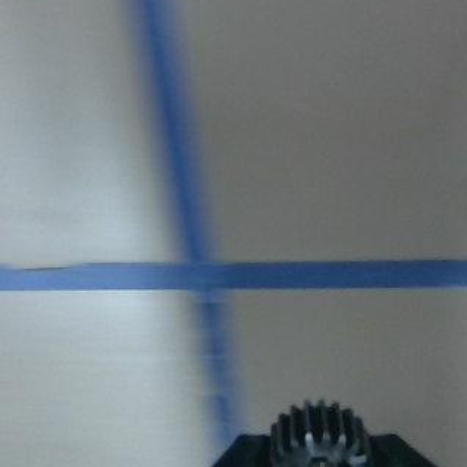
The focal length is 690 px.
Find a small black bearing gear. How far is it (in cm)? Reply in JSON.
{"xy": [322, 453], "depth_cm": 13.6}
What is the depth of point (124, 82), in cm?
19.5
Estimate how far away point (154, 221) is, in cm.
21.3
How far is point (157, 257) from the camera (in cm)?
21.9
